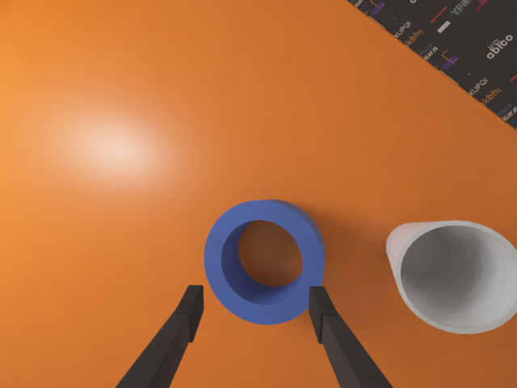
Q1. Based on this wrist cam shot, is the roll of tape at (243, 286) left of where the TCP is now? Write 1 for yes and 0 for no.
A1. 1

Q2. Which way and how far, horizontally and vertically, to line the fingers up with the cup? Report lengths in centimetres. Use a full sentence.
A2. You point straight at the cup after moving 15.8 centimetres right and 0.1 centimetres up.

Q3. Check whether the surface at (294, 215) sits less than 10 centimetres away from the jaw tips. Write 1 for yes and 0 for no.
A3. 1

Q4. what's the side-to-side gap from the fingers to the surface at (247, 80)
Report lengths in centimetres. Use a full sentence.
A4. Compared with the fingertips, the surface at (247, 80) sits off to the side by 1.0 centimetres left.

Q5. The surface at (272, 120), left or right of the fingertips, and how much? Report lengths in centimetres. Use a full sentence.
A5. The lateral offset of the surface at (272, 120) from the gripper fingertips is 1.7 centimetres right.

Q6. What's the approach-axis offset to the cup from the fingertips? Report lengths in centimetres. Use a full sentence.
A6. The approach depth from the fingertips to the cup is about 3.3 centimetres.

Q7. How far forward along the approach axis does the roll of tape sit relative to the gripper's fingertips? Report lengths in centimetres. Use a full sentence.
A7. Along the tool axis, the roll of tape sits beyond the tool tip by 8.0 centimetres.

